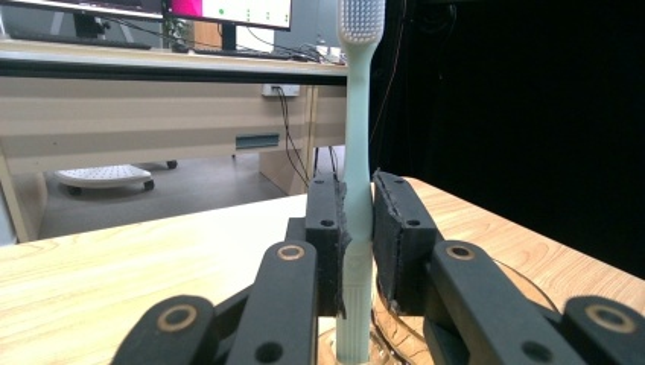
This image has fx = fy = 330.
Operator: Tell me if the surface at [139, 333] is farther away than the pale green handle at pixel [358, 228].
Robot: No
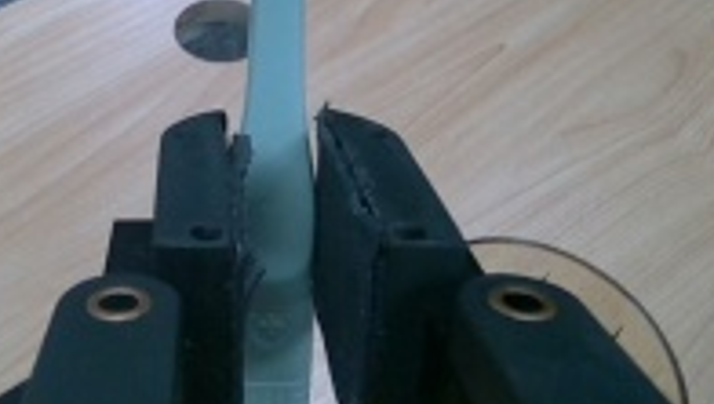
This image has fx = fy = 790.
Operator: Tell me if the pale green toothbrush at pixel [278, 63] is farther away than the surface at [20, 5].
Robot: No
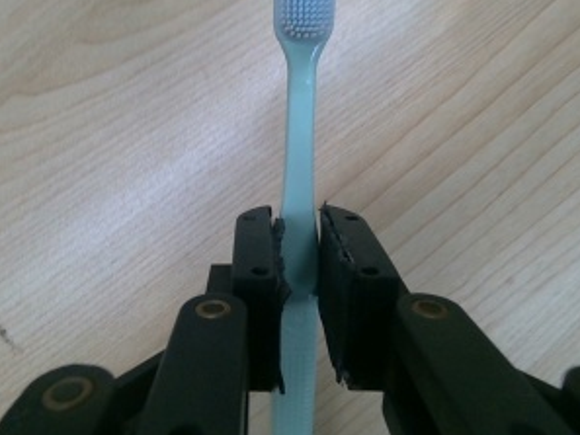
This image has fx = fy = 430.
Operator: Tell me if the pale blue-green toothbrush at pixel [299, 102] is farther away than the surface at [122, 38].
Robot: No
